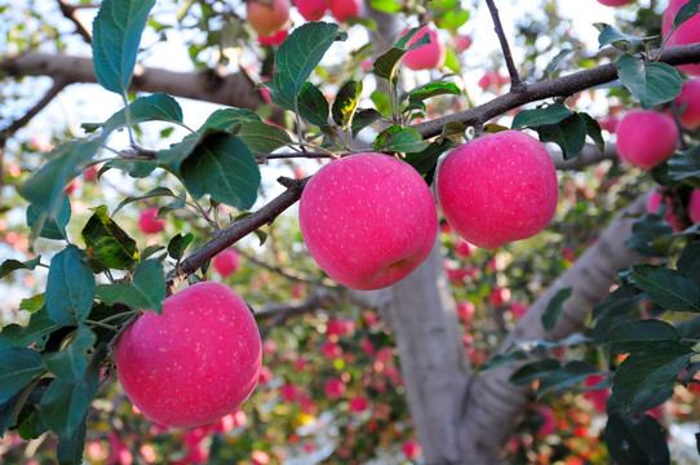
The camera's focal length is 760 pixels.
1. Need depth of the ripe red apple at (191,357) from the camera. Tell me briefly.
About 438 mm.
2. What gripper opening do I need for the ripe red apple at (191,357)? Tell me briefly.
87 mm or so.
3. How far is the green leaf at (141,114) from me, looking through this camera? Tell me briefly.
Around 418 mm.
